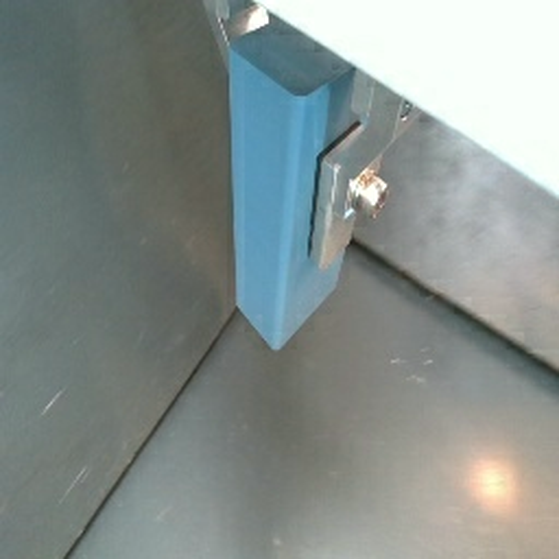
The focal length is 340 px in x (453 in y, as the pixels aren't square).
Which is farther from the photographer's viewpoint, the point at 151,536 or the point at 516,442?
the point at 516,442

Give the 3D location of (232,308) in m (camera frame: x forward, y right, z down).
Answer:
(0.247, -0.029, 0.015)

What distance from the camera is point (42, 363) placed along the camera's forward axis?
0.171 meters

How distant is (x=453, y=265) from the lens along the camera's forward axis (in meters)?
0.257

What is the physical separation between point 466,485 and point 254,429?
13.4cm

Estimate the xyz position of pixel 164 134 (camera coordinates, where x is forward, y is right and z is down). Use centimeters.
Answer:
(21.5, -6.8, -7.0)

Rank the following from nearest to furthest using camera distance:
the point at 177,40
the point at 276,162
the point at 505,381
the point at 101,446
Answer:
the point at 276,162 → the point at 101,446 → the point at 177,40 → the point at 505,381

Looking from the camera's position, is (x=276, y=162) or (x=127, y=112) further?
(x=127, y=112)

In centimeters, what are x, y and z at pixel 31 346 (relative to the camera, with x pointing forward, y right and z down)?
(16.8, -12.0, 2.4)

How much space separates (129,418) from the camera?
0.199 meters

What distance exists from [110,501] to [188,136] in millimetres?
175

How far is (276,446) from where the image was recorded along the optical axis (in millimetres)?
214

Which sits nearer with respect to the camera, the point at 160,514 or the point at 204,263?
the point at 160,514

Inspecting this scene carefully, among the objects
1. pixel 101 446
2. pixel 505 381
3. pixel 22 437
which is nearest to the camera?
pixel 22 437

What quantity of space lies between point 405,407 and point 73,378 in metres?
0.203

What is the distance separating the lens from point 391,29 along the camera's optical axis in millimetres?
66

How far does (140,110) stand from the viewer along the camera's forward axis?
0.674 feet

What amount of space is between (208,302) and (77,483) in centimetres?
10.7

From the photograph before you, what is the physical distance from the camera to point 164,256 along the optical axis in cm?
21.4

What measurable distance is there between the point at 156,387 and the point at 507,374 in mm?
243

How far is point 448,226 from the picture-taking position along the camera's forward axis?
25.7cm

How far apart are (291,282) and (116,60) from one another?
148 millimetres

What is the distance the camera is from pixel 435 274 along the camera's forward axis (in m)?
0.261
